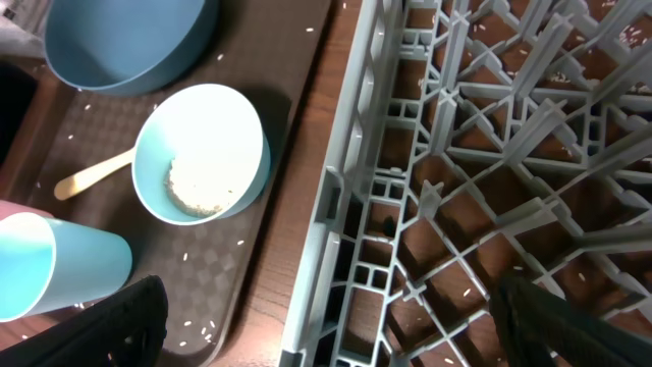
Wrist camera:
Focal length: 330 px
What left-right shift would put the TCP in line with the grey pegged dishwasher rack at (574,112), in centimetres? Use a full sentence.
The left/right gap between the gripper fingers and the grey pegged dishwasher rack at (574,112) measures 17.9 centimetres right.
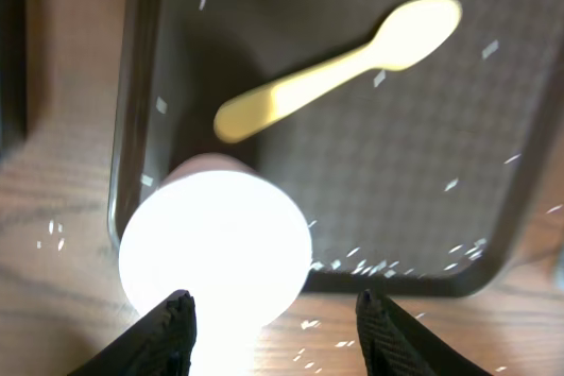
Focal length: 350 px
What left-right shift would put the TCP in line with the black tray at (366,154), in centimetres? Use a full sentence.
The left/right gap between the gripper fingers and the black tray at (366,154) measures 6.4 centimetres right.
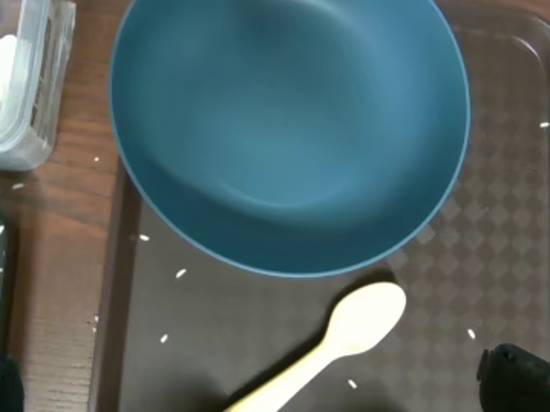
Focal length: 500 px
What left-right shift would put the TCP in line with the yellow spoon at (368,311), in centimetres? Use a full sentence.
The left/right gap between the gripper fingers and the yellow spoon at (368,311) measures 7.4 centimetres right.
